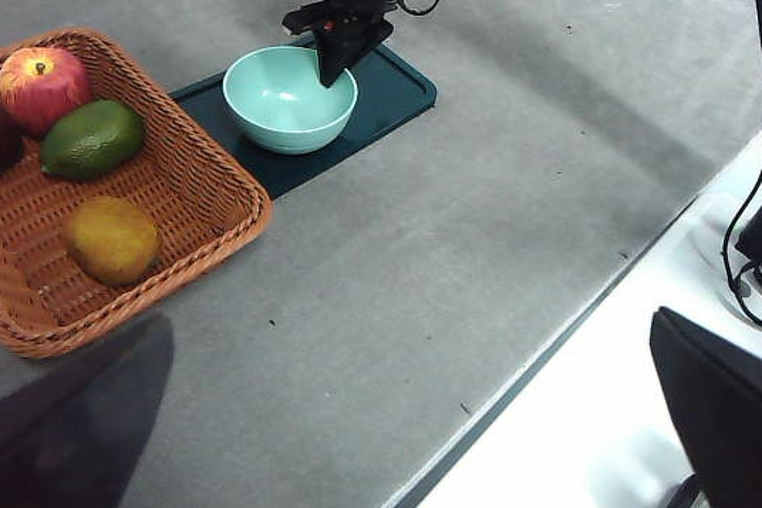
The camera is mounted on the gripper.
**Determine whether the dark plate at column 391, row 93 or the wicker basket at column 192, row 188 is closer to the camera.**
The wicker basket

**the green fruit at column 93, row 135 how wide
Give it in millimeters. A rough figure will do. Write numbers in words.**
Fifty-five millimetres

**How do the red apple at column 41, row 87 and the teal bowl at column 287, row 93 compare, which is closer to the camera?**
The red apple

